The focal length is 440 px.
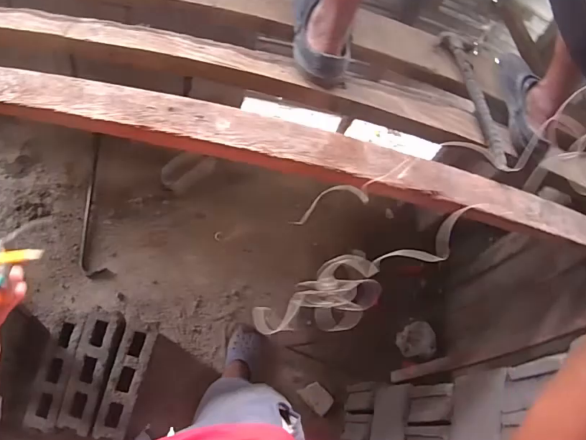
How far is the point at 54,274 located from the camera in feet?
4.539

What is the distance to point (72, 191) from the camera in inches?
59.57

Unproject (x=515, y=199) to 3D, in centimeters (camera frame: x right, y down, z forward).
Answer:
(43.6, -3.3, 77.0)

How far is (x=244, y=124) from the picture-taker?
0.652 meters

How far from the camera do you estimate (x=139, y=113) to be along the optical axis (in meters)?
0.609

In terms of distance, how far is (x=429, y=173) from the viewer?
0.720 metres

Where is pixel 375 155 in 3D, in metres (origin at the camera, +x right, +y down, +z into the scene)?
(0.135, -0.099, 0.693)

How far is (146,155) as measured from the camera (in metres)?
1.622

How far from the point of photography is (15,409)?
1.112 meters

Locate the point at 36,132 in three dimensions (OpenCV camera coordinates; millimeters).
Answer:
(-992, -351, 1501)

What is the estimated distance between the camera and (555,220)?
81.2 cm

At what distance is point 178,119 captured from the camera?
62.2 cm
